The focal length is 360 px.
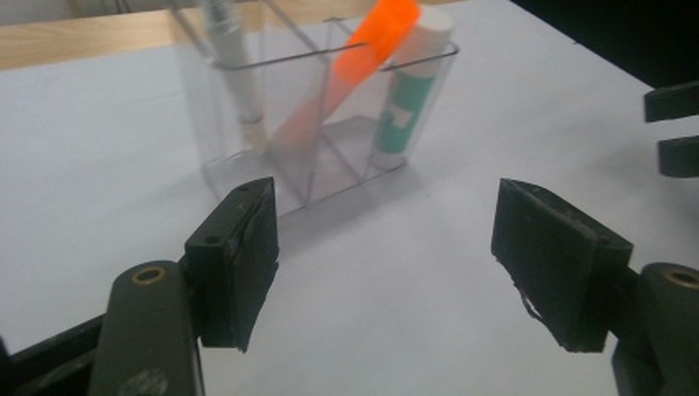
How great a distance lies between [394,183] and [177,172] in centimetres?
13.6

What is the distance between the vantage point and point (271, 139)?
15.3 centimetres

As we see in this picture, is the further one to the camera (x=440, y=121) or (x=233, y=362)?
(x=440, y=121)

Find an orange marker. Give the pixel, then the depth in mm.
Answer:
(375, 40), 153 mm

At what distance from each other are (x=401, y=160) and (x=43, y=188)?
0.21m

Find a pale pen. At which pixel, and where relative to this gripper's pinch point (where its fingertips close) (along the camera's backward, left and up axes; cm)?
(234, 78), offset (-0.9, 4.8, 4.2)

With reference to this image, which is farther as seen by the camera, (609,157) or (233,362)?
(609,157)

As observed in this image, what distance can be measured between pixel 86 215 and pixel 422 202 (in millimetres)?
191

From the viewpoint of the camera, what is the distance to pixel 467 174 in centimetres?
25.6

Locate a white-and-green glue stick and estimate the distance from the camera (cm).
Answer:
(404, 108), 19.3 cm

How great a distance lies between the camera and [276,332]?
0.17 meters

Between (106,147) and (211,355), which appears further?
(106,147)

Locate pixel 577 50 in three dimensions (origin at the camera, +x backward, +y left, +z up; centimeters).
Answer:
(-42.7, -27.4, 17.8)

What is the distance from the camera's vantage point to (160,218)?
193mm

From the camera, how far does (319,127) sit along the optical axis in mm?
166

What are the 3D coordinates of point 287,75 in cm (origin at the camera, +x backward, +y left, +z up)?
(-13.1, 2.3, 4.5)

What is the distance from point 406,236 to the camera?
212 mm

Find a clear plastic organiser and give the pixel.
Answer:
(276, 172)

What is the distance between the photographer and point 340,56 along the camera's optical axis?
0.14m

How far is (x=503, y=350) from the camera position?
178mm
